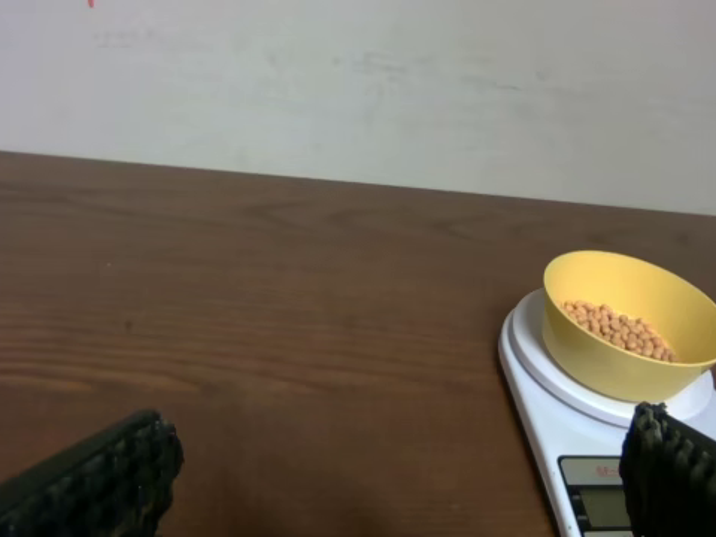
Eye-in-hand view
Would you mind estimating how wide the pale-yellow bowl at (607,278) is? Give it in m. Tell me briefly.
Roughly 0.110m.
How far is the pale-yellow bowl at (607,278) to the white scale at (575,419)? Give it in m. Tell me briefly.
Best guess: 0.120m.
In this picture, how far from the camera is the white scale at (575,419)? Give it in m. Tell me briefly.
0.297m, roughly.
